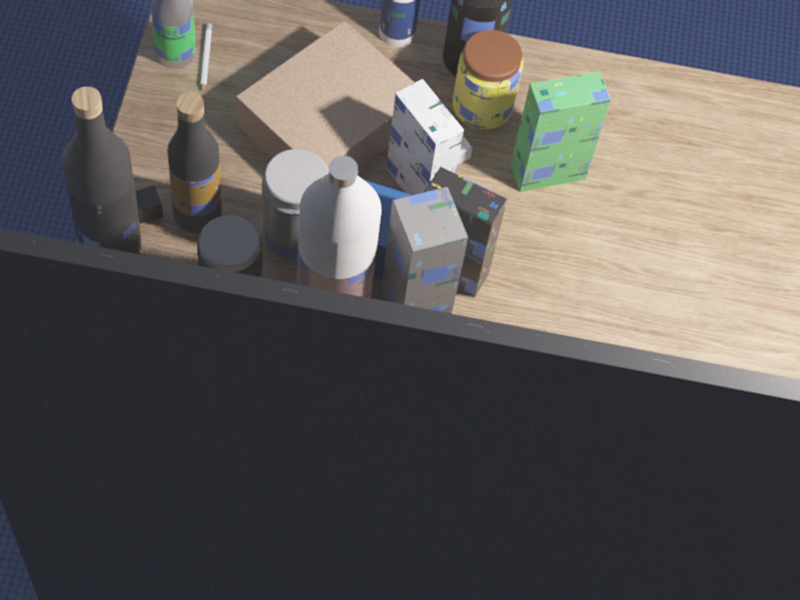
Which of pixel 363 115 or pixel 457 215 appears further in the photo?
pixel 363 115

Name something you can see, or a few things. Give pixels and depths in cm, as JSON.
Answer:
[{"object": "jar", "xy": [286, 197], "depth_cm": 186.3}]

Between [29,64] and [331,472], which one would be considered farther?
[29,64]

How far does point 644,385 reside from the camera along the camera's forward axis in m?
1.355

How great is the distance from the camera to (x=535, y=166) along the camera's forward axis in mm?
2000

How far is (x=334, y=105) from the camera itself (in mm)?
2014

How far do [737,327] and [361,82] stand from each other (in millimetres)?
559

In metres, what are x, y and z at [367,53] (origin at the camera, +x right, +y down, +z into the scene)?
(-0.041, -0.315, 2.057)

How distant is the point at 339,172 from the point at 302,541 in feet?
1.422

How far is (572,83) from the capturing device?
191.8 centimetres

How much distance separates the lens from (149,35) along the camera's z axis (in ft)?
6.968

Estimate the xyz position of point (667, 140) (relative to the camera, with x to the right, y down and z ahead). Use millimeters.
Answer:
(349, -208, 2103)

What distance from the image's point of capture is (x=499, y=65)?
1998 millimetres

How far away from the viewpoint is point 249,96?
2.011 meters

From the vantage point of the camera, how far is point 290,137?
78.18 inches

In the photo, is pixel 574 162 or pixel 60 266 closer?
pixel 60 266

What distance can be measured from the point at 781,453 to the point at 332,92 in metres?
0.836

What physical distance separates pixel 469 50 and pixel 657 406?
753 mm
